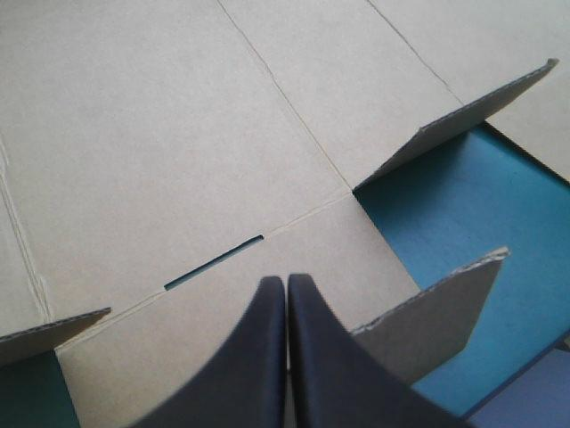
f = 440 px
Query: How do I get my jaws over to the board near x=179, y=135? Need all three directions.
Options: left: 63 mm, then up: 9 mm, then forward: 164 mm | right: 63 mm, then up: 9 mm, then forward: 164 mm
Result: left: 63 mm, then up: 9 mm, then forward: 164 mm
